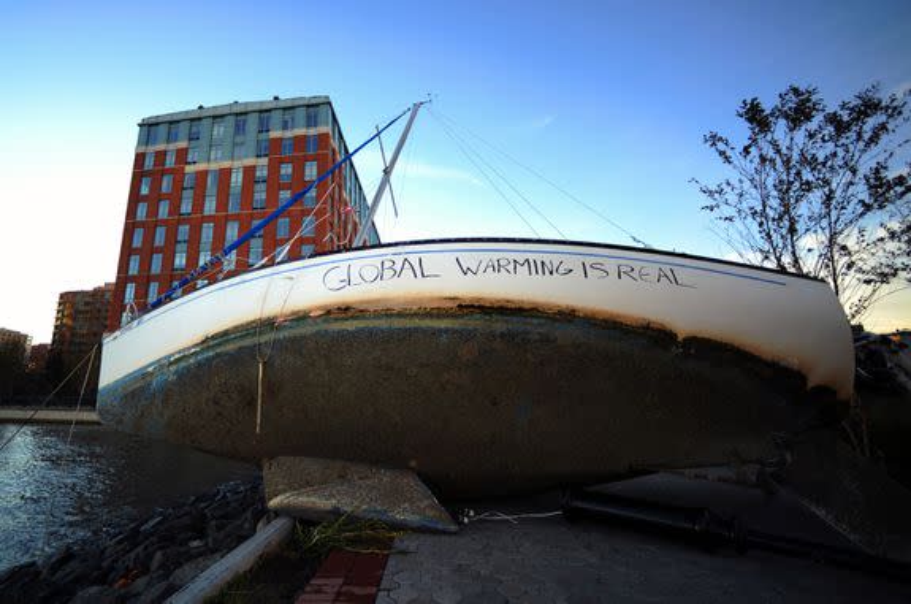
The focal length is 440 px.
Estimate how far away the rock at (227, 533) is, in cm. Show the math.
Edges: (211, 546), (248, 524)
Physical size ~ 40.3 cm
Apparent size = sqrt((248 - 211)**2 + (546 - 524)**2) = 43 px
Depth = focal length * physical size / apparent size = 440 * 40.3 / 43 = 412.4 cm
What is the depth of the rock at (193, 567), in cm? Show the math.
Edges: (174, 584), (218, 552)
Physical size ~ 37.6 cm
Apparent size = sqrt((218 - 174)**2 + (584 - 552)**2) = 54 px
Depth = focal length * physical size / apparent size = 440 * 37.6 / 54 = 306.4 cm
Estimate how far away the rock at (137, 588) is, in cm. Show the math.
Edges: (124, 597), (152, 576)
Physical size ~ 23.8 cm
Apparent size = sqrt((152 - 124)**2 + (597 - 576)**2) = 35 px
Depth = focal length * physical size / apparent size = 440 * 23.8 / 35 = 299.2 cm
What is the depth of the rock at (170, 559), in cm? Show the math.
Edges: (150, 561), (187, 555)
Physical size ~ 31.1 cm
Apparent size = sqrt((187 - 150)**2 + (561 - 555)**2) = 37 px
Depth = focal length * physical size / apparent size = 440 * 31.1 / 37 = 369.8 cm
